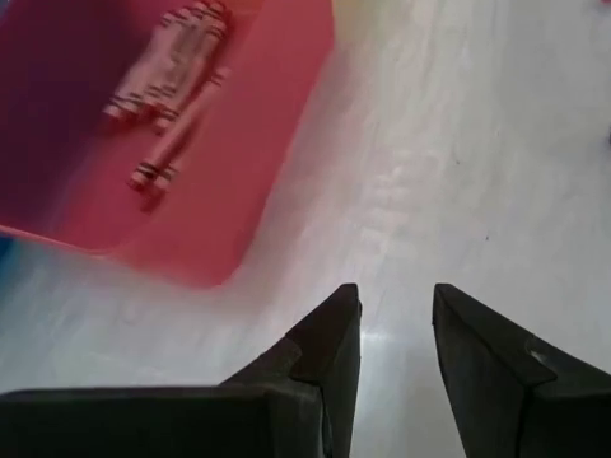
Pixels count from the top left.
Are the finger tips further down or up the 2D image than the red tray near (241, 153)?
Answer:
down
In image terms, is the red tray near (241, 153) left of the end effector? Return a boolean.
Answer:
true
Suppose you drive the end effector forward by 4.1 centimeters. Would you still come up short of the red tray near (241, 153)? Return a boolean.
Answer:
true
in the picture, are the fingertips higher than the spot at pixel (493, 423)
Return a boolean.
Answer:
true
